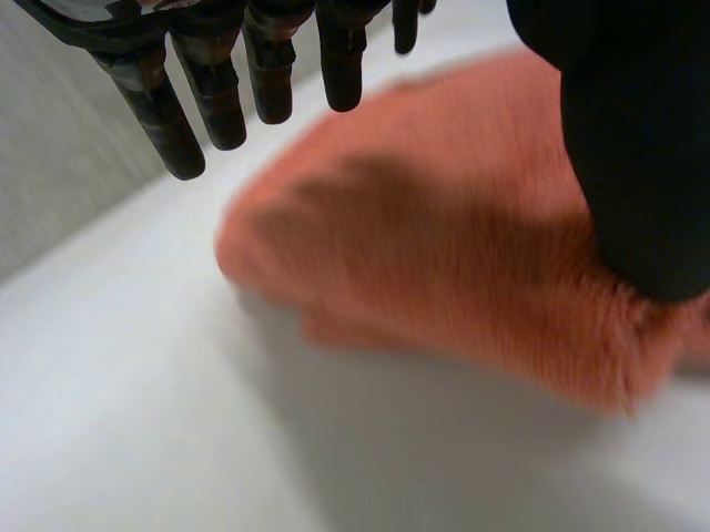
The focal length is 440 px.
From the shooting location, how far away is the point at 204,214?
0.380 meters

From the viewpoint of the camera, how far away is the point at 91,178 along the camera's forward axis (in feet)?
1.816

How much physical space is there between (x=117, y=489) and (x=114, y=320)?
143mm

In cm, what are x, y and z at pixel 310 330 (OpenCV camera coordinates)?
(-2.1, 2.8, 19.7)

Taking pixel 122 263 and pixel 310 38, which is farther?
pixel 310 38

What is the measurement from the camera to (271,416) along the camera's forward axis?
0.560ft

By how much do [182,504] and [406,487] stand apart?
0.268ft

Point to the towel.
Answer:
[444, 245]

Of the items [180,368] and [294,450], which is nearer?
[294,450]

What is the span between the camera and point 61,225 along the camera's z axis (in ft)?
1.796

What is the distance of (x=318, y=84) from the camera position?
2.056 ft

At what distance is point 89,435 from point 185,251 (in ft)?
0.511

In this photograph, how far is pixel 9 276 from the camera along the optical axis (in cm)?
52.7

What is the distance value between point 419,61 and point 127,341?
40.1 cm

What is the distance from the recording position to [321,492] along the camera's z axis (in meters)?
0.145

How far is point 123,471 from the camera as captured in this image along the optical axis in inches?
7.03

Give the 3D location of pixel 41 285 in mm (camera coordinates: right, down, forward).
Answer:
(-315, 16, 432)

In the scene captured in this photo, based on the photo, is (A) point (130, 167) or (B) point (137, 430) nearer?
(B) point (137, 430)
